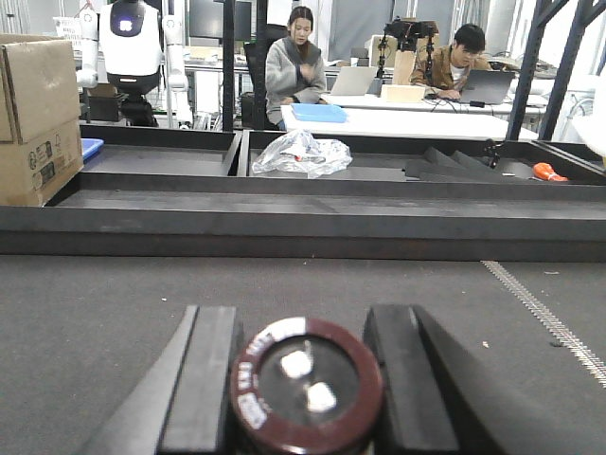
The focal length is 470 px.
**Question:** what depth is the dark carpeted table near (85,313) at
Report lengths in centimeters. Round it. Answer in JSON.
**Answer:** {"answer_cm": 57}

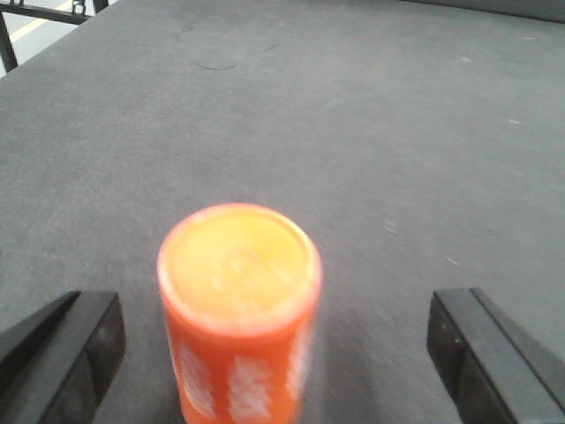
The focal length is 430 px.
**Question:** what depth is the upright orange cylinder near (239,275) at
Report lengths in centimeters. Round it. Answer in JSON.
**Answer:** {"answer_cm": 13}

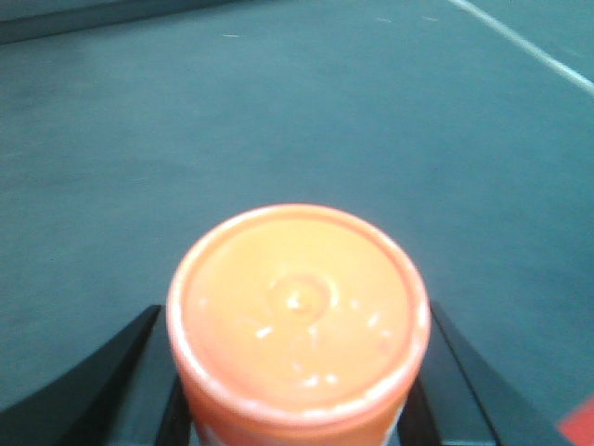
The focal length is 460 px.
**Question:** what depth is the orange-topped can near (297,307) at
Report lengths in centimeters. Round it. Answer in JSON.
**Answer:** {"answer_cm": 9}

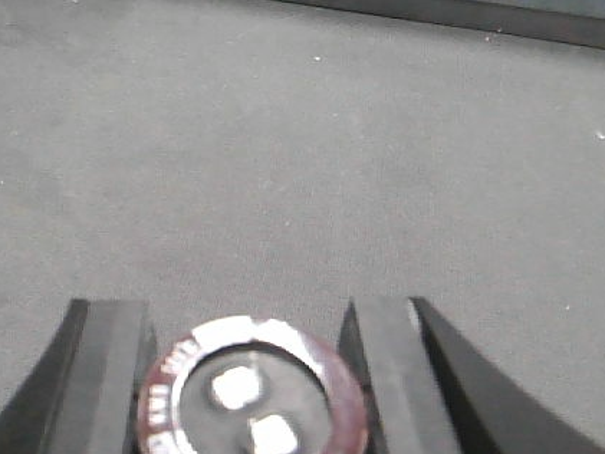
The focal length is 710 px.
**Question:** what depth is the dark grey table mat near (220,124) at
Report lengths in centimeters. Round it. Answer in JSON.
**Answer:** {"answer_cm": 70}

